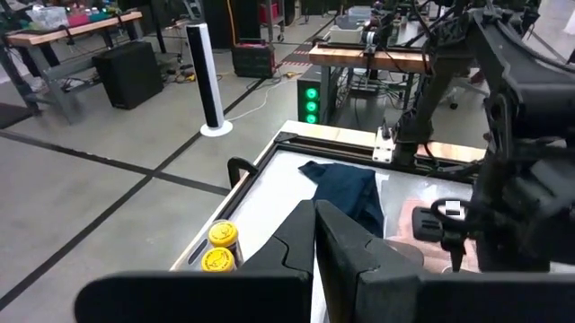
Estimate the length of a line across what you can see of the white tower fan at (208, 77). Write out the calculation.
True size ≈ 99.3 cm
Edge pixels: (201, 23), (217, 136)
Size in pixels = √((217 - 201)² + (136 - 23)²) = 114 px
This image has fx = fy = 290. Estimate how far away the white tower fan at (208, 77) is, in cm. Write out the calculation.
Distance from the camera = focal length × true size / size in pixels = 290 × 99.3 / 114 = 252.6 cm
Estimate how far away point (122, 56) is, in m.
3.119
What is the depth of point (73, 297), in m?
1.479
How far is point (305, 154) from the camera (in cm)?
88.4
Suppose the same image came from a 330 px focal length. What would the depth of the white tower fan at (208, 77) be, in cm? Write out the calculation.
Distance from the camera = focal length × true size / size in pixels = 330 × 99.3 / 114 = 287.4 cm
